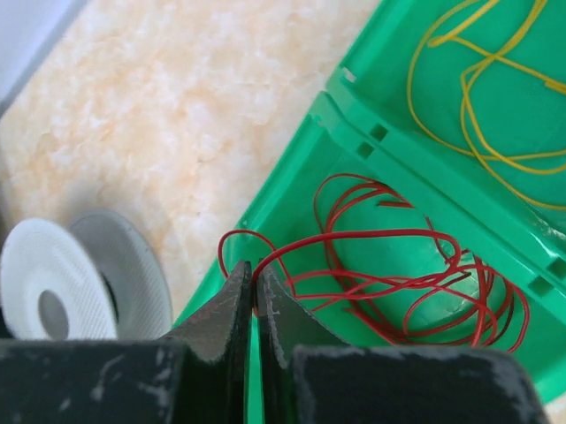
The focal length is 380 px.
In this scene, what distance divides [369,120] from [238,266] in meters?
0.093

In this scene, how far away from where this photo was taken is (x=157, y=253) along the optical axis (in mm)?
372

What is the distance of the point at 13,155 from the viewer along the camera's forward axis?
0.481 meters

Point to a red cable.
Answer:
[413, 283]

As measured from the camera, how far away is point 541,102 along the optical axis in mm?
208

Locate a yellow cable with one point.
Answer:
(501,132)

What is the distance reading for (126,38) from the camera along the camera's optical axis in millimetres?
354

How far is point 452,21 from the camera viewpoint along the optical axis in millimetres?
217

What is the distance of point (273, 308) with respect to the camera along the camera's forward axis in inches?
3.73

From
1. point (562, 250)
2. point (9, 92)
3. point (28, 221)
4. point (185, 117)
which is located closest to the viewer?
point (562, 250)

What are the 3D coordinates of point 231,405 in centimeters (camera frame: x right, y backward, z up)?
(-0.8, -5.6, -2.9)

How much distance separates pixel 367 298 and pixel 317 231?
5.8 cm

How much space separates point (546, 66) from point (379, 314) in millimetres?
172

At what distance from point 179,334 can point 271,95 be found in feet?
0.784

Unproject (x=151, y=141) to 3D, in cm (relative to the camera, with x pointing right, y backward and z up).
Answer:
(-12.4, -35.5, 6.6)

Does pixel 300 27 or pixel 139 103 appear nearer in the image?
pixel 300 27

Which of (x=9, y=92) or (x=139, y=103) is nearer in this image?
(x=139, y=103)

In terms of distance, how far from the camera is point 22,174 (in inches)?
18.76

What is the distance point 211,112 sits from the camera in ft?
1.039
